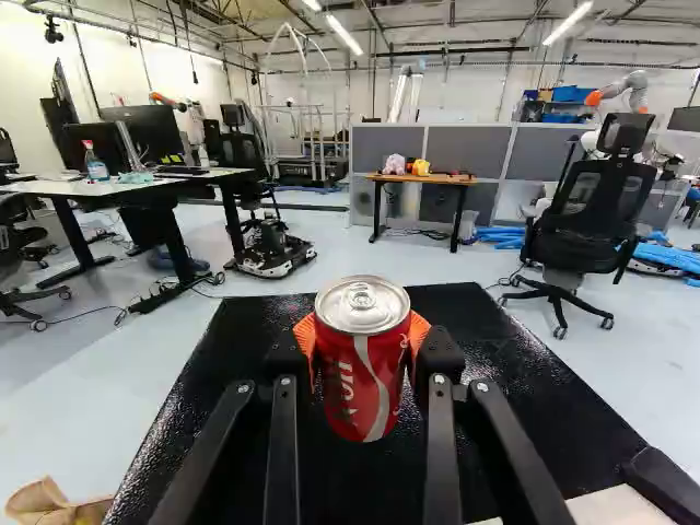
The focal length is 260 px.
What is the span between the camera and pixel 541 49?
582.0cm

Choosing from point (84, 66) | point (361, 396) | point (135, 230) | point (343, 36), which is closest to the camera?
point (361, 396)

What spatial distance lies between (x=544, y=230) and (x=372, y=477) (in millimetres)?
1869

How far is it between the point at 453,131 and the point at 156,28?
22.752ft

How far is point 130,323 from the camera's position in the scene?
163.5cm

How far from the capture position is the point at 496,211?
118.43 inches

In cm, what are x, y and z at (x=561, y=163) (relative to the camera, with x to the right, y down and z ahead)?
(208.3, -115.2, 268.7)

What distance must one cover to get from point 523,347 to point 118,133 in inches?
91.97

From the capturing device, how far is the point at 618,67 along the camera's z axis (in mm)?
5645

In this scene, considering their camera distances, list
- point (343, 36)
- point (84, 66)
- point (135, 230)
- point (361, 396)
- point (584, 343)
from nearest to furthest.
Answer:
point (361, 396) < point (584, 343) < point (135, 230) < point (84, 66) < point (343, 36)

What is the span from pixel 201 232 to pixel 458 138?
311.7cm

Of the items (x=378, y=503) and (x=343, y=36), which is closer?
(x=378, y=503)

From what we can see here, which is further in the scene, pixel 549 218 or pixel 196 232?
pixel 196 232

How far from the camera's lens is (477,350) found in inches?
13.65

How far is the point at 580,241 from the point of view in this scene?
1.506m

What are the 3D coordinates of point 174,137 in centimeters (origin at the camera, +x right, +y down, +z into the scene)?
(-130.2, -95.6, 179.7)

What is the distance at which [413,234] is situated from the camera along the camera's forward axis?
3.159 m

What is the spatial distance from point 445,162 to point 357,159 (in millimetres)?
974

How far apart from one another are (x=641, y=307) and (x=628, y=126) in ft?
4.625

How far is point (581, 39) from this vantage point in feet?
18.606

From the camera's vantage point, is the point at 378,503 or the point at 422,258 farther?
the point at 422,258

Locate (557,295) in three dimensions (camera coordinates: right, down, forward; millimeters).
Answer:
(1292, 142, 1713)

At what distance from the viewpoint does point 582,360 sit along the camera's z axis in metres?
1.391
